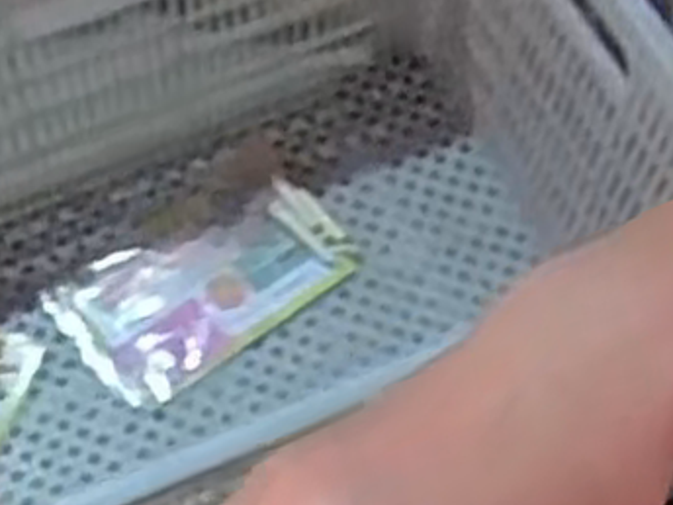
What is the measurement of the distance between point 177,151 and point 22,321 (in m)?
0.211

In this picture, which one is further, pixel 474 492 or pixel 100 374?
pixel 100 374

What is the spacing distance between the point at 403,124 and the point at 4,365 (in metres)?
0.410

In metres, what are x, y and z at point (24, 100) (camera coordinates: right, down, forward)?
(-0.253, -0.124, 1.210)

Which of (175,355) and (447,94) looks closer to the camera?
(175,355)

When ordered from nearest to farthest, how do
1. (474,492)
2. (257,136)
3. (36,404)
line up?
(474,492)
(36,404)
(257,136)

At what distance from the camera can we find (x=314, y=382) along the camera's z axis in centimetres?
121.3

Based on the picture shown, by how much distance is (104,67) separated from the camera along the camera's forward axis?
1.231 meters

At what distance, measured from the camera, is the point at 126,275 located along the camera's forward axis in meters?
1.247

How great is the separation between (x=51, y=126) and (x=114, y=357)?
0.663 feet

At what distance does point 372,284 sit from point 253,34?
23.9 centimetres

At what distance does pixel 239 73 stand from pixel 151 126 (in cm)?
9.0

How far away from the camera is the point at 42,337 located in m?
1.210

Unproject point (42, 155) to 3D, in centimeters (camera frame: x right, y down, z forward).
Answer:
(-25.0, -8.3, 126.7)

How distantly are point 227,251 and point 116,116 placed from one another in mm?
151

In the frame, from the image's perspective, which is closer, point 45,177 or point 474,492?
point 474,492

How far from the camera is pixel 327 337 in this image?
1.225m

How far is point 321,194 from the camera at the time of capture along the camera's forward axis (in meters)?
1.292

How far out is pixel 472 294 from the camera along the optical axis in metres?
1.250

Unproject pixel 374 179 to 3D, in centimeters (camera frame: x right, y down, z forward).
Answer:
(3.2, -6.3, 130.5)

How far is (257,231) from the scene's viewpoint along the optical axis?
4.177 ft

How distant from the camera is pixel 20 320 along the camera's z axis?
1.216m

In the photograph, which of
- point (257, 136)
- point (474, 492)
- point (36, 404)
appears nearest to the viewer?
point (474, 492)
